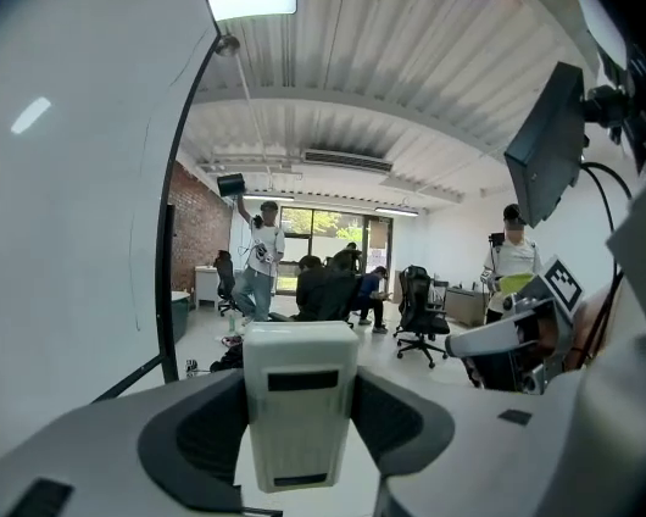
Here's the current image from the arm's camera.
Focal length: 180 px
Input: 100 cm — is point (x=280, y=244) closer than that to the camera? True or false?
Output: false
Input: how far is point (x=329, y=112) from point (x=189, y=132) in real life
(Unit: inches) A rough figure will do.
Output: Roughly 87 in in a straight line.
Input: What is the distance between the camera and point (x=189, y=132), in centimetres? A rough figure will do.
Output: Looks like 222 cm.
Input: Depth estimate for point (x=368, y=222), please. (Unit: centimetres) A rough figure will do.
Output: It's about 556 cm away.
